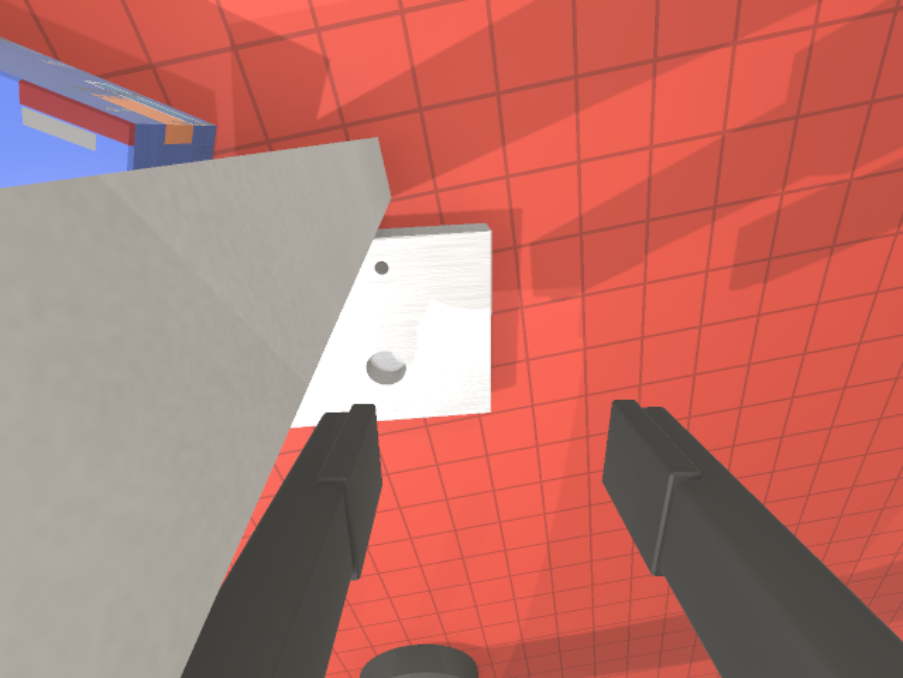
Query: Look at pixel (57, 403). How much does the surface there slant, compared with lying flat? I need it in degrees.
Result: 90°.
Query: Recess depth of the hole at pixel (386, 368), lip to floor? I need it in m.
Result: 0.01 m.
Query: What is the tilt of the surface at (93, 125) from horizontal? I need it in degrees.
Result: 0°.
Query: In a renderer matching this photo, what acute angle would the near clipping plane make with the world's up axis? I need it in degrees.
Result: 62°.
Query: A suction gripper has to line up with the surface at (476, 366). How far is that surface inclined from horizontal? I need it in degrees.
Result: 0°.
